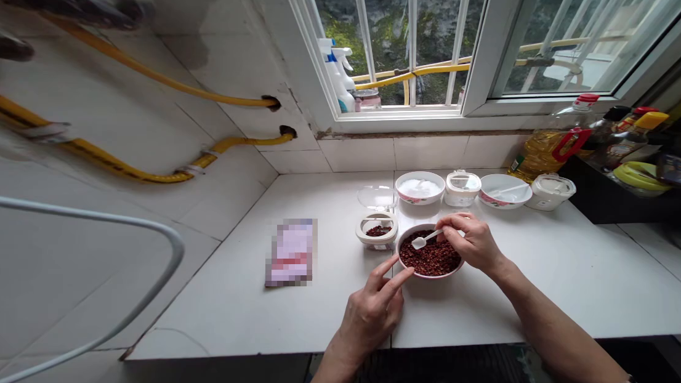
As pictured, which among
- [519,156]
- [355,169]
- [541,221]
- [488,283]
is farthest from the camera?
[355,169]

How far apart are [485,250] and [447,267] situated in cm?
9.0

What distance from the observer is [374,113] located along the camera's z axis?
1.683ft

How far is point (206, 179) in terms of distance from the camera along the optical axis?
1.580 ft

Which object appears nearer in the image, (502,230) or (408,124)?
(502,230)

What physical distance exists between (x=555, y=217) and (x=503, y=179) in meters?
0.163

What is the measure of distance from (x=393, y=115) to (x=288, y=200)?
1.354ft

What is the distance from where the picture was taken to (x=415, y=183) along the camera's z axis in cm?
44.3

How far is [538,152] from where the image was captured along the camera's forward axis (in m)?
0.325

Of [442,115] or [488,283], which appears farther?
[442,115]

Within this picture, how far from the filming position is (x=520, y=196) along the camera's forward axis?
352mm

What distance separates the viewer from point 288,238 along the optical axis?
47.1 cm

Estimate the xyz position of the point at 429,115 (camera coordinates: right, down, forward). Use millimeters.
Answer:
(224, -268, 449)

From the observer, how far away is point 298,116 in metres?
0.487

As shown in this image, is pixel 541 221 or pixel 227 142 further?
pixel 227 142

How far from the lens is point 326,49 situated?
0.448 metres

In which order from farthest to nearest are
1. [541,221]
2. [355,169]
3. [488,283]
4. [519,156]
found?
1. [355,169]
2. [519,156]
3. [541,221]
4. [488,283]

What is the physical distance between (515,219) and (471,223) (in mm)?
243

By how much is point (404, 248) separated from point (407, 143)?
13.40 inches

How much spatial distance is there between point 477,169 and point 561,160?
0.210m

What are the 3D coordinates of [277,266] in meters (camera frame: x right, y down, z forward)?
(-0.117, 0.204, 0.481)

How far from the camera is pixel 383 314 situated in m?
0.265

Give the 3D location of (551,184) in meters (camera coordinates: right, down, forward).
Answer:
(0.441, -0.015, 0.295)
